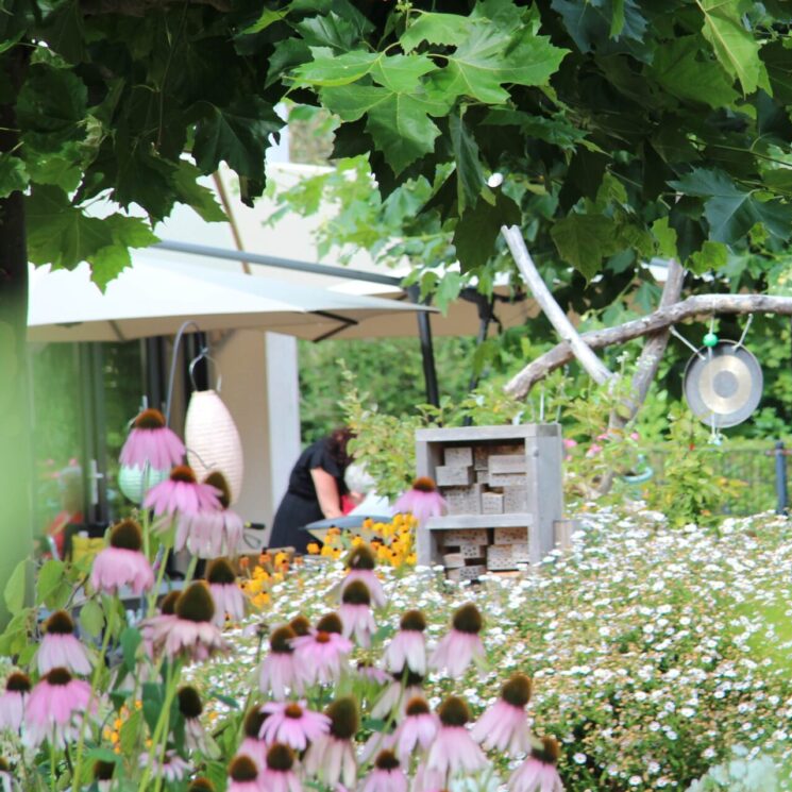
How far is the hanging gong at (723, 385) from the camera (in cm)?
1590.4
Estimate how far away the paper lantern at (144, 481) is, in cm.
1806.4
